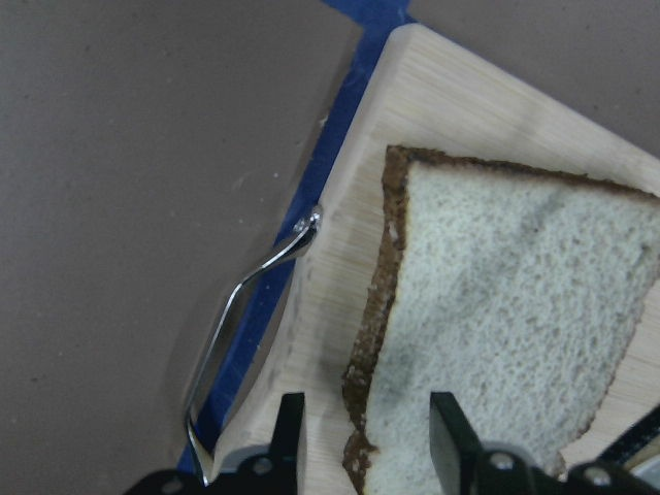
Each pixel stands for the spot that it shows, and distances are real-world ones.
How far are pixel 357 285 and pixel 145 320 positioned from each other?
0.07m

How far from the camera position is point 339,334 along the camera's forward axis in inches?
6.35

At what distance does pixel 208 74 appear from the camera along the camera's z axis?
14.0cm

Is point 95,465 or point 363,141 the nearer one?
point 363,141

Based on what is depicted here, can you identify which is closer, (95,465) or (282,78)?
(282,78)

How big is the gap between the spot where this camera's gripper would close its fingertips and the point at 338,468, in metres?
0.03

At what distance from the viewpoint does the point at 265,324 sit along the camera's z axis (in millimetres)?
170

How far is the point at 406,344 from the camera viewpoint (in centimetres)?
15.2

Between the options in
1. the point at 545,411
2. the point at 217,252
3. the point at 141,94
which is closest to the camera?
the point at 141,94

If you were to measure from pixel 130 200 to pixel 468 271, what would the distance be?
10.6 cm

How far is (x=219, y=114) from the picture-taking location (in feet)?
0.47

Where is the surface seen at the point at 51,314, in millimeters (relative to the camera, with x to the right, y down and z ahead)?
(-89, 21, 151)

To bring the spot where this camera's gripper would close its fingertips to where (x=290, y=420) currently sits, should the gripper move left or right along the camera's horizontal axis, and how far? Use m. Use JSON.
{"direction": "left", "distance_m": 0.024}

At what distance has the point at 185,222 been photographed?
152mm

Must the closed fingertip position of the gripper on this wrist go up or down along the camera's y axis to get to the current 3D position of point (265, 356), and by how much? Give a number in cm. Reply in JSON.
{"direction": "up", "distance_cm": 1.9}

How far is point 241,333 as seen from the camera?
16.9 centimetres

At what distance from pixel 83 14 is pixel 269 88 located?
2.08 inches

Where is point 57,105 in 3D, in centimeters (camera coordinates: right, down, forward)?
(-7.7, -4.0, 13.3)

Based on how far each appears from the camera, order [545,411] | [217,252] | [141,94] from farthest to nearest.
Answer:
[545,411] > [217,252] > [141,94]

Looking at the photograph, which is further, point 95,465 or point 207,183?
point 95,465

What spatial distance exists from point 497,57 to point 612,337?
0.354ft

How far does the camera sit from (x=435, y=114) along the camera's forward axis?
14.6 centimetres

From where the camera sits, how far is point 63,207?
14.2 cm

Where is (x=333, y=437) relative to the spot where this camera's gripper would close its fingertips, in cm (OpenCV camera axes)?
(-1.1, 1.1, 1.4)

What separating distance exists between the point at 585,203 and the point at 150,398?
0.16m

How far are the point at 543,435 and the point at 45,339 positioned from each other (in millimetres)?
179

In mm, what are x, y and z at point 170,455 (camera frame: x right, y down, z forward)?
(-60, 77, 178)
